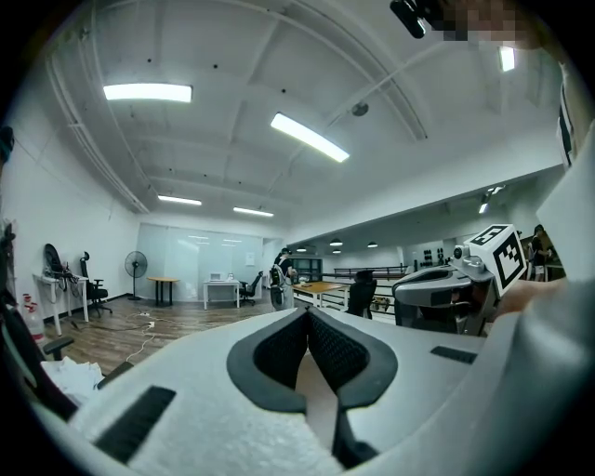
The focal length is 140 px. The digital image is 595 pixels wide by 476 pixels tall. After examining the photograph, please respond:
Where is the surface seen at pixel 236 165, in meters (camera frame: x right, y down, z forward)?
(-1.742, -1.956, 3.302)

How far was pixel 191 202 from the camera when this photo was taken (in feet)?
10.550

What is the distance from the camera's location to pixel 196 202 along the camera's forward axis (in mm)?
3272

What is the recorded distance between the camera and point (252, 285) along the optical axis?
4.209 meters

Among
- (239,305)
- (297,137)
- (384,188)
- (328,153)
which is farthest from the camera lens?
(239,305)

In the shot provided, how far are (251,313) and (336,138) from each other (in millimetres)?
4575

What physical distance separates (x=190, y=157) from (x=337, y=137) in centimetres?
360.5

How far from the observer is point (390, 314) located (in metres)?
2.451

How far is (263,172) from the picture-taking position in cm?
370.4

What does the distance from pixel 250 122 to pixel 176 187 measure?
352.7 cm

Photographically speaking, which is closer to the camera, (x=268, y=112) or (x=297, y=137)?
(x=297, y=137)

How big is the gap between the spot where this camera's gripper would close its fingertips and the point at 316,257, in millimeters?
6082

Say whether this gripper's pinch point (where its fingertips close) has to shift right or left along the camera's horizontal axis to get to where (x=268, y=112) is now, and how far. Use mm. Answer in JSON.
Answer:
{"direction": "left", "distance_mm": 615}

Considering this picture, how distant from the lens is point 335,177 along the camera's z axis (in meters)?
3.771

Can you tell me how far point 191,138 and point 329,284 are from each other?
4.708 m

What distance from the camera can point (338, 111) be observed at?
5.899ft

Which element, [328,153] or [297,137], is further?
[328,153]

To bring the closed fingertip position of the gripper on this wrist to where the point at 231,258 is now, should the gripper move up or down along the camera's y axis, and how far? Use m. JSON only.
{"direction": "down", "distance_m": 0.676}

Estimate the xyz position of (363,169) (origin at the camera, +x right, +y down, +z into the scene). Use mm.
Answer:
(1476, -1641, 3006)

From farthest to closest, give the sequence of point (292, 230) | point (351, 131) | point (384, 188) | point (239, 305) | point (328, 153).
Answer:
point (292, 230) > point (239, 305) > point (384, 188) > point (351, 131) > point (328, 153)

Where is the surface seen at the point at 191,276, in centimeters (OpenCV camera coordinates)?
(-356.5, 124.4, 379.7)

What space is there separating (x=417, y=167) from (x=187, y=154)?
5.115 metres

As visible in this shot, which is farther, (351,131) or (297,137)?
(351,131)

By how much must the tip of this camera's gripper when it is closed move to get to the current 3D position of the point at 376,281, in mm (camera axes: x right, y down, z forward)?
(1036, 554, 1699)

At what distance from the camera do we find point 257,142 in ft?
8.846

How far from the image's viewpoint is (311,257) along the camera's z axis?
236.12 inches

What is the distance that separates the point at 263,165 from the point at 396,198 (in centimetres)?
326.3
